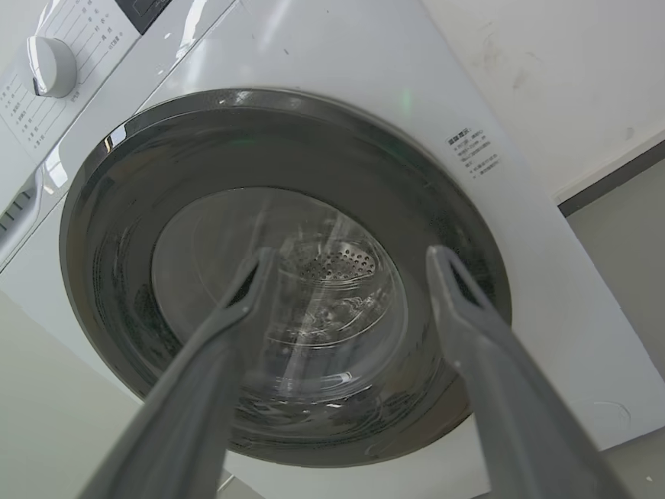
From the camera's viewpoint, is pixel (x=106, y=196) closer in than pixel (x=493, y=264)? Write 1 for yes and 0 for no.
0
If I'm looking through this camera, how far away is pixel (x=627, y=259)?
Approximately 28.1 in.
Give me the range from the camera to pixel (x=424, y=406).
Approximately 17.9 in.
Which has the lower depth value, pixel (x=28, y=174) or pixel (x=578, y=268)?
Pixel (x=578, y=268).
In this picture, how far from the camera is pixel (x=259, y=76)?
Approximately 12.9 in.
